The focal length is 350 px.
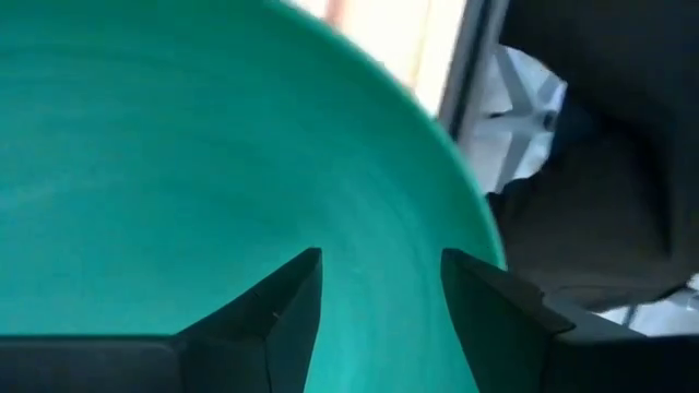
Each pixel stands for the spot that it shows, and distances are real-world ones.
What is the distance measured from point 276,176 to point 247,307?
0.269 feet

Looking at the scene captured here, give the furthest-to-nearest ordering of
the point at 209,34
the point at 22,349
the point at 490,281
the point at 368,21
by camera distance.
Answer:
the point at 368,21, the point at 209,34, the point at 490,281, the point at 22,349

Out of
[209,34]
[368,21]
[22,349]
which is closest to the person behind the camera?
[22,349]

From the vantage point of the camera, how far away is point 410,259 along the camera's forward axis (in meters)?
0.151

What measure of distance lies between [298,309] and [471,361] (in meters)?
0.045

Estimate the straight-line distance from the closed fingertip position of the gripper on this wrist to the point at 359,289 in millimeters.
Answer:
55

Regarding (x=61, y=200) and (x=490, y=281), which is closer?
(x=490, y=281)

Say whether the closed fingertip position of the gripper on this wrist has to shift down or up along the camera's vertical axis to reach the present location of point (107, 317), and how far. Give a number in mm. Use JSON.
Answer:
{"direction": "down", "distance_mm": 26}

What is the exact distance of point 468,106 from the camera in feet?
0.548

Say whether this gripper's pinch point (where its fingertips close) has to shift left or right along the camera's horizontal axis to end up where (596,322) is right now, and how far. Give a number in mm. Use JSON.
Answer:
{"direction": "right", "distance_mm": 32}

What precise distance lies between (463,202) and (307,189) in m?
0.061

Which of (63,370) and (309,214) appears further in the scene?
(309,214)

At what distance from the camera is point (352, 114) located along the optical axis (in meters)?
0.126

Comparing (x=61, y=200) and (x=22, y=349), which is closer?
(x=22, y=349)

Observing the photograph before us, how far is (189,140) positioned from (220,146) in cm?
1.1

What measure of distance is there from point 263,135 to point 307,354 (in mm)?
82

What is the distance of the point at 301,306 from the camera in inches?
3.06

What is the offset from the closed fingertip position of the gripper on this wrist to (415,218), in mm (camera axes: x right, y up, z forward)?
(15, 12, 32)

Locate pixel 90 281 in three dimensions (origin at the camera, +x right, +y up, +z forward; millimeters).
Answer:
(-98, -30, 131)

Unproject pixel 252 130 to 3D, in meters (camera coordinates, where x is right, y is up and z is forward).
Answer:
(-0.037, 0.026, 0.133)

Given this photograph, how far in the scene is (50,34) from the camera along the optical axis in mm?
105

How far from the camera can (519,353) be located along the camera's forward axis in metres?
0.065

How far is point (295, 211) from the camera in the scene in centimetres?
14.9

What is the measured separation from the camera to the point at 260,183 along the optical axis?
0.143m

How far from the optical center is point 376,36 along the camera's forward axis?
0.483ft

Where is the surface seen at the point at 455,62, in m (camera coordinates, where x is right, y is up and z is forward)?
(0.047, 0.063, 0.162)

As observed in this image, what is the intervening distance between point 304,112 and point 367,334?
10.3 cm
